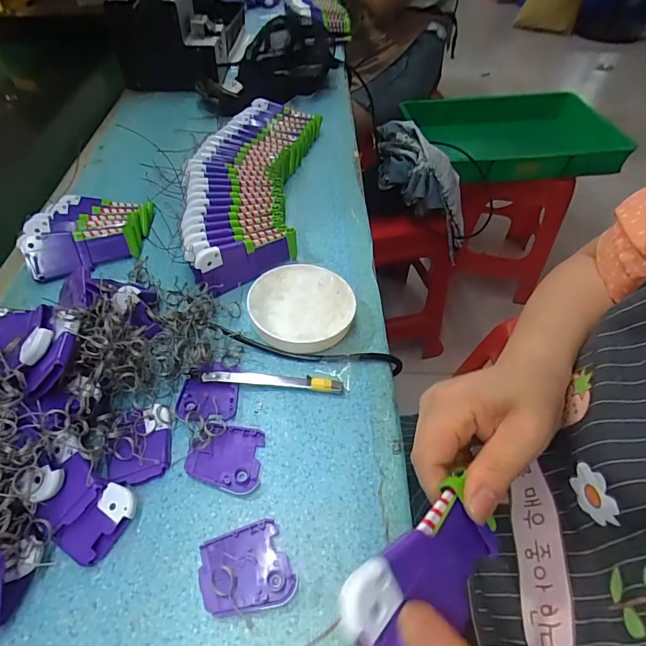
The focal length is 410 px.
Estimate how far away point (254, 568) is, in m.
0.28
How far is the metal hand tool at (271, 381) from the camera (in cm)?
37.3
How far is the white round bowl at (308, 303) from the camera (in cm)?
41.7
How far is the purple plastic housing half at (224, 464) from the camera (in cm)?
33.5
